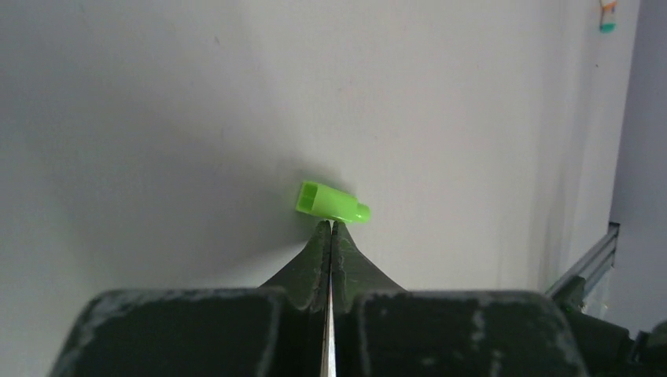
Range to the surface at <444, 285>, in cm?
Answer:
22.8 cm
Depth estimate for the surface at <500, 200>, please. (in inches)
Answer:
10.5 in
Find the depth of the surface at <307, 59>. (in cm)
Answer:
13.5 cm
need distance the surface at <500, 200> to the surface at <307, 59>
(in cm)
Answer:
20.3 cm
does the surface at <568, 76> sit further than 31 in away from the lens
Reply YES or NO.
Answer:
NO
